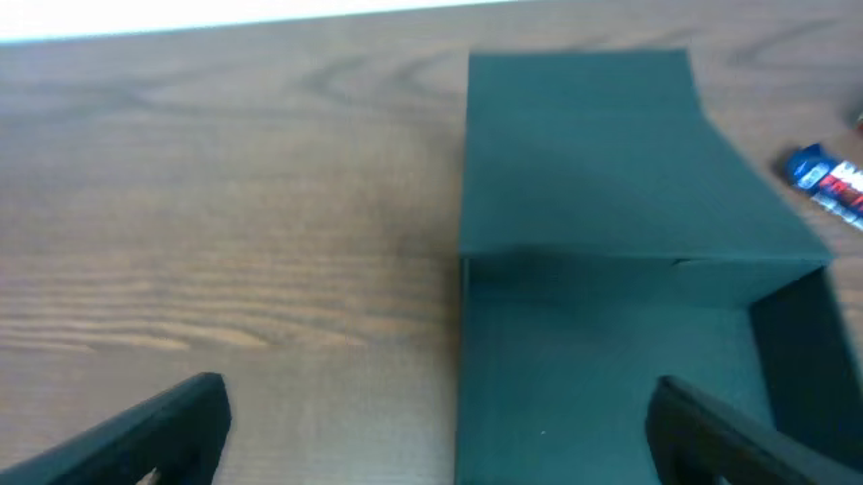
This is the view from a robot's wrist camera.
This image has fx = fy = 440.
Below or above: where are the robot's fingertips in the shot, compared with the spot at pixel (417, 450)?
The robot's fingertips appear above the spot at pixel (417, 450) in the shot.
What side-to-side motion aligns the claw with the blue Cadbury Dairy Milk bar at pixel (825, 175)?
My estimate is 11.1in right.
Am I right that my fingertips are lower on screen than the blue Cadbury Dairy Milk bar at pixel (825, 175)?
Yes.
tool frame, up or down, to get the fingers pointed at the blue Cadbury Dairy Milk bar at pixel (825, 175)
Move down.
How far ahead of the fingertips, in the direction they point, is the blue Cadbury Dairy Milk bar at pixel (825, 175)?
9.1in.
